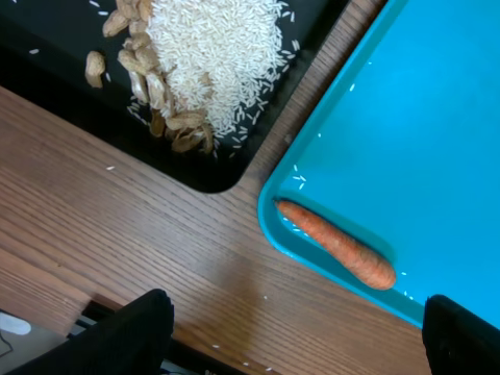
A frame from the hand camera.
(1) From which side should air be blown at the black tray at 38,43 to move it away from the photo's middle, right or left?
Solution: right
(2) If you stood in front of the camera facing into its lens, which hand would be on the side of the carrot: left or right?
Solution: left
